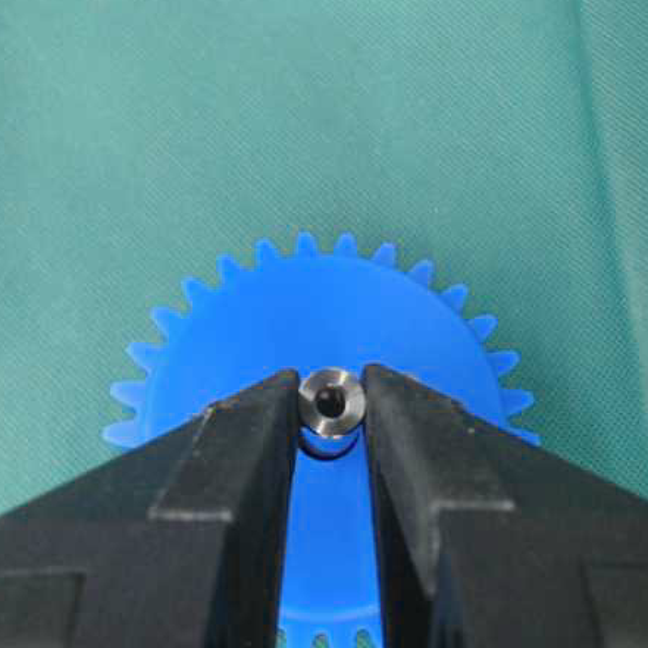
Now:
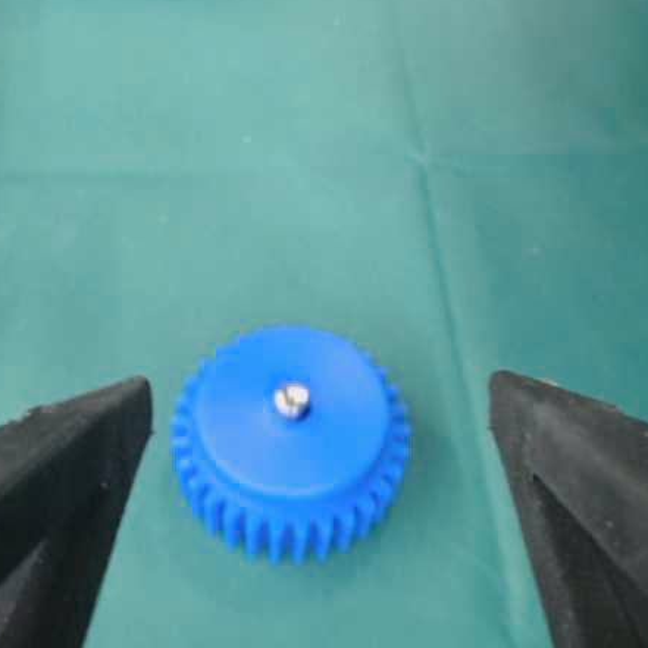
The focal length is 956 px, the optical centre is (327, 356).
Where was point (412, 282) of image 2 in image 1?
[535, 106]
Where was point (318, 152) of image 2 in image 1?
out of view
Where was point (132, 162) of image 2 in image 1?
out of view
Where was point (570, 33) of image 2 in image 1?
out of view
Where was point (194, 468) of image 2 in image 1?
hidden
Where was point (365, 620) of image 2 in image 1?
out of view
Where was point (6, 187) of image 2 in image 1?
out of view
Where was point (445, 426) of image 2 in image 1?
[590, 400]
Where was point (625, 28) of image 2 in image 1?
out of view
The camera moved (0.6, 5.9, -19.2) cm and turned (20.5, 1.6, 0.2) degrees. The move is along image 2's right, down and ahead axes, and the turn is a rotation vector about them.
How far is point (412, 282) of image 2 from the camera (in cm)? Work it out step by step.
In image 1: (535, 106)
Lens distortion: small
Corrected for the turn = (535, 106) rotated by (-20.5, -1.6, -0.2) degrees = (501, 454)
Disparity in y = 454 - 282 = 172 px
Pixels from centre = 454 - 356 = 98 px
Depth = (focal length × move down - pixels from centre × move ahead) / disparity = (956 × 5.9 - 98 × (-19.2)) / 172 = (5640.4 - (-1881.6)) / 172 = 7522 / 172 = 43.7 cm
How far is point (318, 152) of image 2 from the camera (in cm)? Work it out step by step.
In image 1: out of view, so can't triangulate
Depth by eye ≈ 48.1 cm
